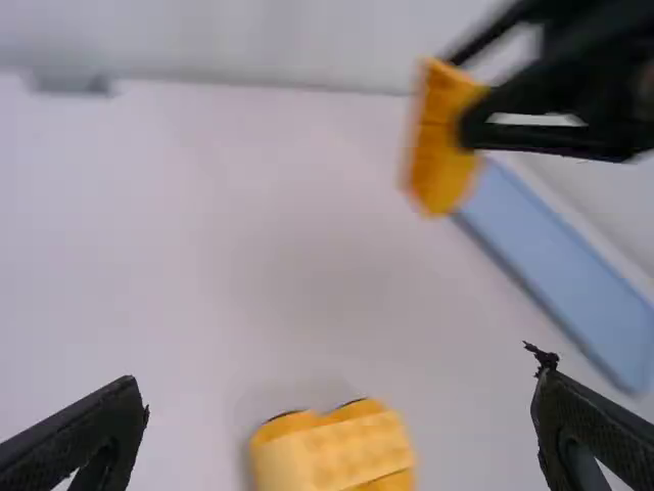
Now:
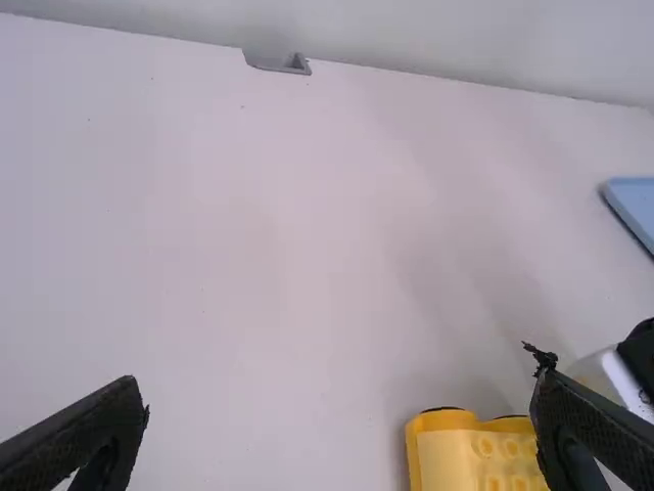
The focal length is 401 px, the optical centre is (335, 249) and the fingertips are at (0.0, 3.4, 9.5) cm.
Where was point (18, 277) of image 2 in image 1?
out of view
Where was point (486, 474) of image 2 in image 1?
[327, 465]
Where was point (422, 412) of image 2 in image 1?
[266, 422]
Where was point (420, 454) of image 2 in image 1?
[266, 463]
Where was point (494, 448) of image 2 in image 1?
[333, 439]
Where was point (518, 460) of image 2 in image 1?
[356, 444]
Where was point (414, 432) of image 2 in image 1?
[259, 444]
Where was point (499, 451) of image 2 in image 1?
[337, 441]
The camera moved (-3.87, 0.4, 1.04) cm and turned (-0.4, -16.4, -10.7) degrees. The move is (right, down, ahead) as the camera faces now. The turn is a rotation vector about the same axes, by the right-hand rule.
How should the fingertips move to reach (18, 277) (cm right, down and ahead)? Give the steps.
In image 1: out of view, so can't triangulate
Estimated depth ≈ 19.6 cm
Right of the camera ≈ -15.7 cm
Down from the camera ≈ 1.4 cm
Offset = (right, down, depth) - fingertips = (-15.7, 1.4, 19.6) - (0.0, 3.4, 9.5) = (-15.7, -2.0, 10.1) cm
Would the fingertips close on that exact spot? no
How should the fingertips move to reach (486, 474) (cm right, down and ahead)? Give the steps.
In image 1: (327, 465)
Lens distortion: small
With the camera's turn undone = (327, 465) rotated by (0.4, 16.4, 10.7) degrees = (402, 471)
Shift in x = 402 - 486 = -84 px
Pixels from centre = 402 - 335 = 67 px
Depth = (focal length × move right - pixels from centre × move ahead) / shift = (401 × (-3.87) - 67 × 1.04) / (-84) = (-1551.87 - 69.68) / (-84) = -1621.55 / (-84) = 19.3 cm
Right of the camera ≈ 7.4 cm
Down from the camera ≈ 11.0 cm
Offset = (right, down, depth) - fingertips = (7.4, 11.0, 19.3) - (0.0, 3.4, 9.5) = (7.4, 7.6, 9.8) cm
Would the fingertips close on that exact spot? no
